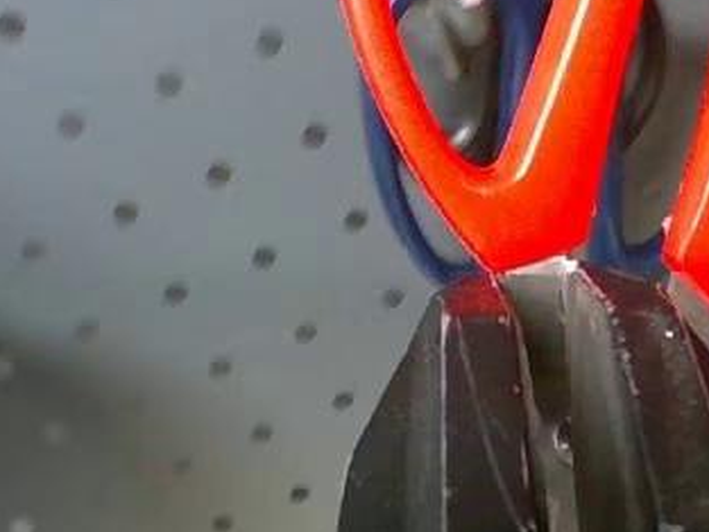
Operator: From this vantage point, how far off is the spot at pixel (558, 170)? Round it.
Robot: ~4in
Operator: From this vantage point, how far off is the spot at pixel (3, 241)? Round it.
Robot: ~9in
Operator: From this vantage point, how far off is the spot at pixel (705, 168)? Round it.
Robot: ~4in
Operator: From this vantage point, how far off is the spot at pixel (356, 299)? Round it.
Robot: ~9in
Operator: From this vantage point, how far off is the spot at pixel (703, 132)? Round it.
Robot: ~4in
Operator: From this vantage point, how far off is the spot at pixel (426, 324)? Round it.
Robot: ~3in
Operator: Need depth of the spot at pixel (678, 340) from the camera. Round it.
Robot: ~3in
